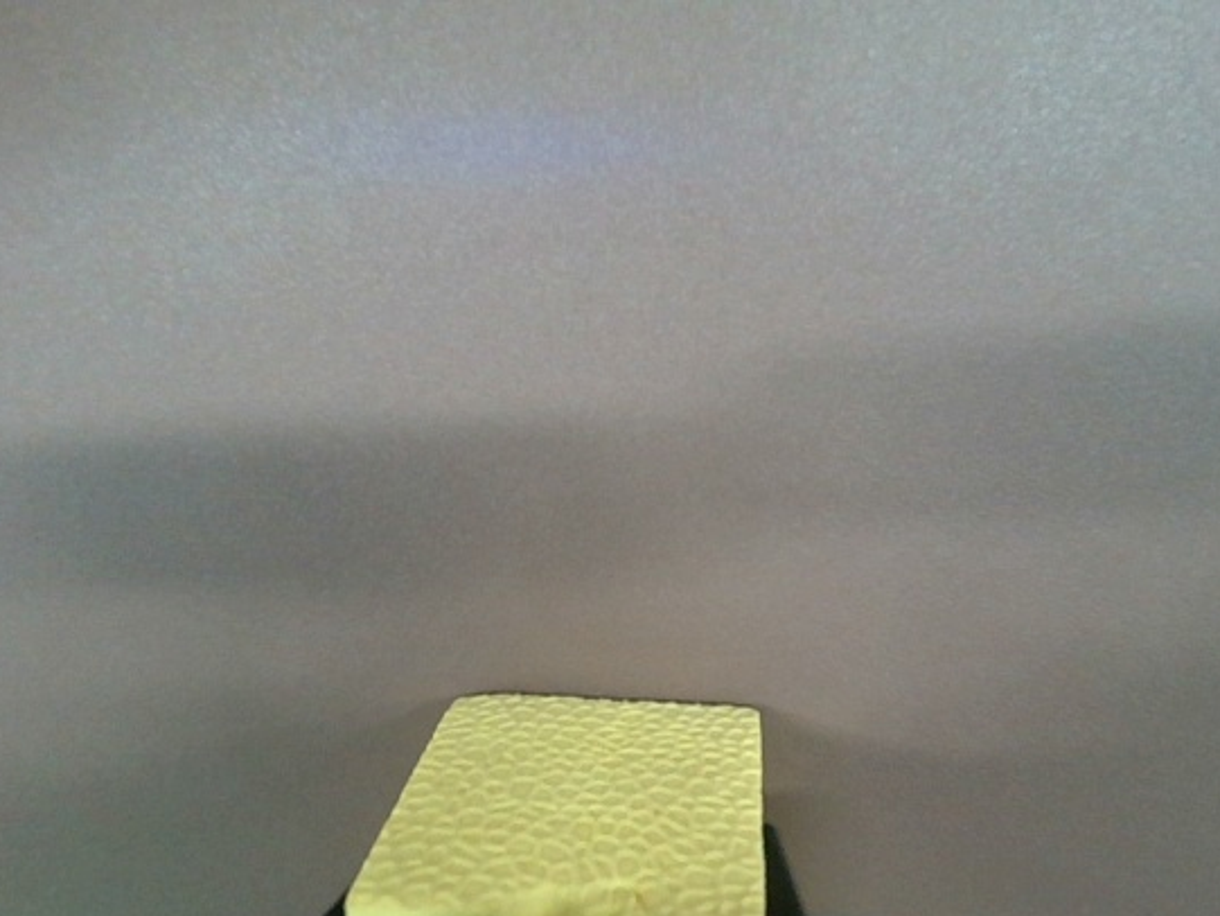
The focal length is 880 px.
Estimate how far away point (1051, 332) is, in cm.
14.1
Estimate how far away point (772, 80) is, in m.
0.13
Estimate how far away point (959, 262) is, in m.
0.14
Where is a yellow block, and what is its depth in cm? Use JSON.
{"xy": [555, 903], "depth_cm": 11.7}
